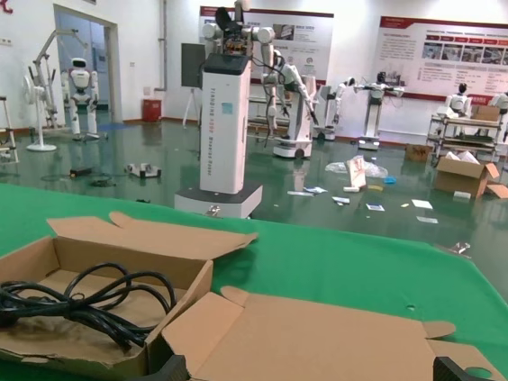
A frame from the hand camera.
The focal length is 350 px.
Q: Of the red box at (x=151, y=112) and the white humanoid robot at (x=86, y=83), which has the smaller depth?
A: white humanoid robot
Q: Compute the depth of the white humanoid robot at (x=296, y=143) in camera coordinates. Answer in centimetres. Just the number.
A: 546.7
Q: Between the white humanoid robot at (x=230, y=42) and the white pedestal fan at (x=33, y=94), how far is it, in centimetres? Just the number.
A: 385.6
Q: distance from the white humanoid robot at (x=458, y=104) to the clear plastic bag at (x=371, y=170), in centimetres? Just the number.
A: 230.5
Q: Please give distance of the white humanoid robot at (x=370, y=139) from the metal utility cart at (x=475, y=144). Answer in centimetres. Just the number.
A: 185.7
